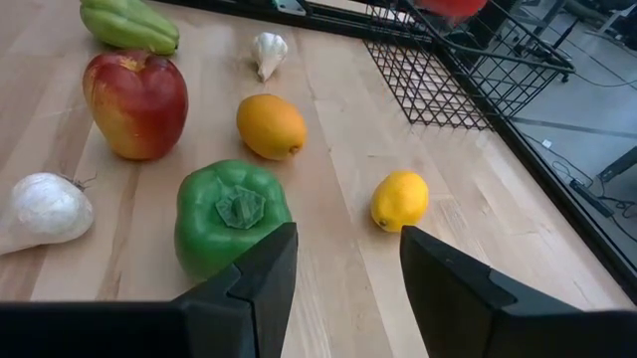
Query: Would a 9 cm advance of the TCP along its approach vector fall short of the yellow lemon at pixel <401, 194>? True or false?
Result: true
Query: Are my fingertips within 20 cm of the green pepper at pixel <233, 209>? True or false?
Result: true
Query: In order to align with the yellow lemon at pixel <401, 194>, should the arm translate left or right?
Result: right
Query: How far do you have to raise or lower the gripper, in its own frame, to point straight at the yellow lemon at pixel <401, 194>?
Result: 5.8 cm down
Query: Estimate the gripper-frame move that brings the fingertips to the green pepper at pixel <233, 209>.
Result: 6.3 cm left / 2.9 cm down / 8.0 cm forward
